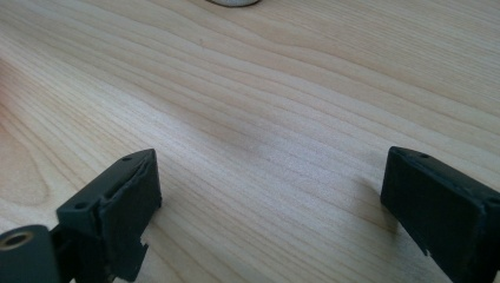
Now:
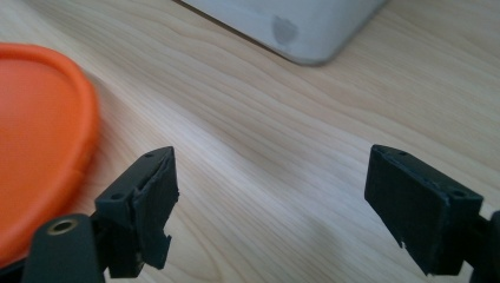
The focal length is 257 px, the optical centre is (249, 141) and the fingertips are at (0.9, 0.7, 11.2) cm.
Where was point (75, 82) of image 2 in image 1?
out of view
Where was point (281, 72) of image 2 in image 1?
[205, 16]
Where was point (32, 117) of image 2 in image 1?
out of view
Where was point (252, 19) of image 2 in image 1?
out of view
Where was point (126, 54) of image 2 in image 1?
[17, 10]
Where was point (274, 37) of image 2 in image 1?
out of view
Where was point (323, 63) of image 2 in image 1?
[254, 2]
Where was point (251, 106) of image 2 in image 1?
[170, 55]
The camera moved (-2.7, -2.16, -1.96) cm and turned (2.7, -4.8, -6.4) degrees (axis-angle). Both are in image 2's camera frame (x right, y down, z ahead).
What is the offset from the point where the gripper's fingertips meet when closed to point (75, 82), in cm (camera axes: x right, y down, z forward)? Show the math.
Match in image 1: out of view, so can't triangulate
Depth by eye: about 15.6 cm
Right of the camera = (x - centre x) * depth / focal length = (75 - 249) * 15.6 / 257 = -10.6 cm
Down from the camera = (y - centre y) * depth / focal length = (82 - 141) * 15.6 / 257 = -3.6 cm
Offset = (right, down, depth) - fingertips = (-10.6, -3.6, 15.6) - (0.9, 0.7, 11.2) = (-11.5, -4.3, 4.4) cm
Between the fingers? no
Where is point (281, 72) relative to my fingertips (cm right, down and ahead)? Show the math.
Match in image 1: (205, 16)
Lens distortion: small
Without the rotation = (205, 16) rotated by (-2.7, 4.8, 6.4) degrees = (241, 29)
Disparity in y = 29 - 72 = -43 px
Pixels from centre = 29 - 141 = -112 px
Depth = (focal length * move down - pixels from centre * move ahead) / disparity = (257 * (-2.16) - (-112) * (-1.96)) / (-43) = (-555.12 - 219.52) / (-43) = -774.64 / (-43) = 18.0 cm
Right of the camera = (x - centre x) * depth / focal length = (281 - 249) * 18.0 / 257 = 2.2 cm
Down from the camera = (y - centre y) * depth / focal length = (72 - 141) * 18.0 / 257 = -4.8 cm
Offset = (right, down, depth) - fingertips = (2.2, -4.8, 18.0) - (0.9, 0.7, 11.2) = (1.3, -5.5, 6.8) cm
Between the fingers? no
